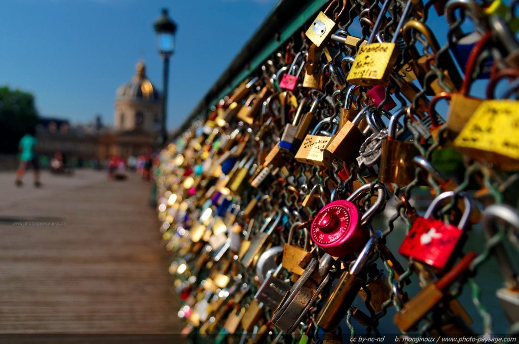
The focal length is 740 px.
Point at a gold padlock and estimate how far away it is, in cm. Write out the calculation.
Position in the image: (397, 156)
Edge pixels: (397, 183), (402, 109)
Apparent size = √((402 - 397)² + (183 - 109)²) = 74 px
True size ≈ 5.7 cm
Depth = focal length × true size / apparent size = 740 × 5.7 / 74 = 57.0 cm
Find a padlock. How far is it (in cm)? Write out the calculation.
Position in the image: (461, 98)
Edge pixels: (453, 133), (485, 34)
Apparent size = √((485 - 453)² + (133 - 34)²) = 104 px
True size ≈ 7.0 cm
Depth = focal length × true size / apparent size = 740 × 7.0 / 104 = 49.8 cm
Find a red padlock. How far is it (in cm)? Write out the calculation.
Position in the image: (434, 234)
Edge pixels: (414, 259), (467, 195)
Apparent size = √((467 - 414)² + (259 - 195)²) = 83 px
True size ≈ 5.7 cm
Depth = focal length × true size / apparent size = 740 × 5.7 / 83 = 50.8 cm
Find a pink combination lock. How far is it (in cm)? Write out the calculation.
Position in the image: (346, 222)
Edge pixels: (321, 248), (383, 185)
Apparent size = √((383 - 321)² + (248 - 185)²) = 88 px
True size ≈ 7.5 cm
Depth = focal length × true size / apparent size = 740 × 7.5 / 88 = 63.1 cm
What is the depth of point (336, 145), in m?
0.64
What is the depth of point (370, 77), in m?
0.57
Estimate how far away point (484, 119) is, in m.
0.46
